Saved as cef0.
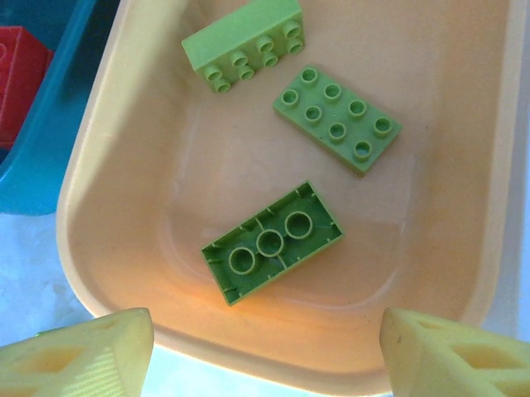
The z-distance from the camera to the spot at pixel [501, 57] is 111 mm.
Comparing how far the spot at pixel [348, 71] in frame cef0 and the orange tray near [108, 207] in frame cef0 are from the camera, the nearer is the orange tray near [108, 207] in frame cef0.
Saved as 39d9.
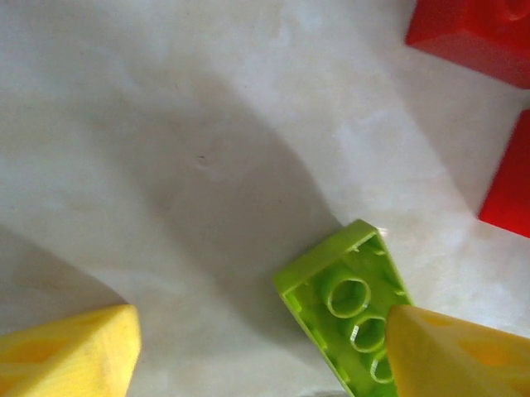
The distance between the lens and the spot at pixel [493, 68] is 89 mm.
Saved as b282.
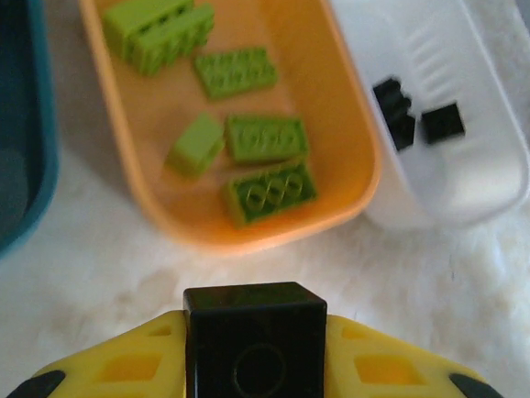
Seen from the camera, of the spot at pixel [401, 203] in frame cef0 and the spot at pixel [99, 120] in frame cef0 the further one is the spot at pixel [401, 203] in frame cef0.
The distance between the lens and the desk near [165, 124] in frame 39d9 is 78 mm.
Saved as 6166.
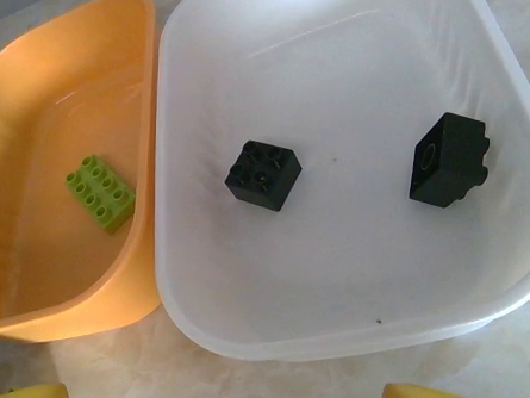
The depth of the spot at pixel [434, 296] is 223 mm.
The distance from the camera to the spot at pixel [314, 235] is 259 mm.
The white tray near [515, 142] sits 199 mm from the camera.
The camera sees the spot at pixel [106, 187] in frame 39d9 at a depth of 79 mm.
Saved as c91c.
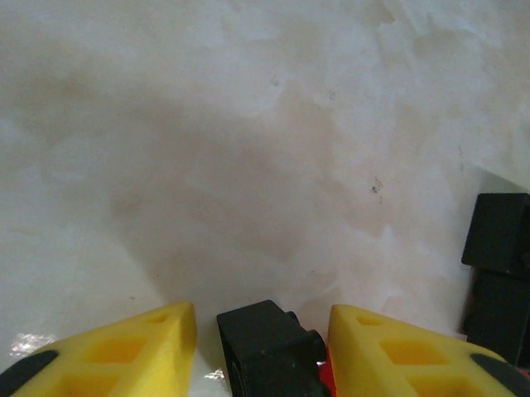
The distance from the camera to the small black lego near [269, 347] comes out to 79 mm.
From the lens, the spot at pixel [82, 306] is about 94 mm away.
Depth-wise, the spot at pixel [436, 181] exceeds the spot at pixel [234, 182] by 25 mm.
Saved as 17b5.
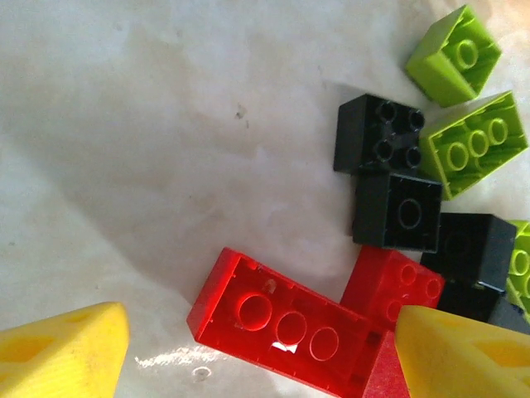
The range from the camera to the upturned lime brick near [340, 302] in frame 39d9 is 97 mm.
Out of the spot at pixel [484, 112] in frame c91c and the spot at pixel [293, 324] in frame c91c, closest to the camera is the spot at pixel [293, 324] in frame c91c.
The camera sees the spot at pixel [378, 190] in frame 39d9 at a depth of 97 mm.
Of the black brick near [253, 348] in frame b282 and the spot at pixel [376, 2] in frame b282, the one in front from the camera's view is the black brick near [253, 348] in frame b282.
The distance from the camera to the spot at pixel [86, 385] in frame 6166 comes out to 261 mm.
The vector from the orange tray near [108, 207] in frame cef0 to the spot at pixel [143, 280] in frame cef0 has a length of 38 mm.
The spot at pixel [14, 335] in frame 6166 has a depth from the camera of 236 mm.
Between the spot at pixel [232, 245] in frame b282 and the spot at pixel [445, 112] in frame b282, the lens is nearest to the spot at pixel [232, 245] in frame b282.
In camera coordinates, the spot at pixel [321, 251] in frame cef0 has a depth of 169 mm.
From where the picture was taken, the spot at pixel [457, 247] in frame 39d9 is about 111 mm away.
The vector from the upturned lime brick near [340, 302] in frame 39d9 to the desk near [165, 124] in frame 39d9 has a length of 70 mm.
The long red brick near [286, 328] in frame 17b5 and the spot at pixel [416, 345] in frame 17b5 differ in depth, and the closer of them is the spot at pixel [416, 345] in frame 17b5.
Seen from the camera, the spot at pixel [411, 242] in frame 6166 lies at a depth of 240 mm.
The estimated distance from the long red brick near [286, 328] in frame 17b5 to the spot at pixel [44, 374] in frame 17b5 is 84 mm.
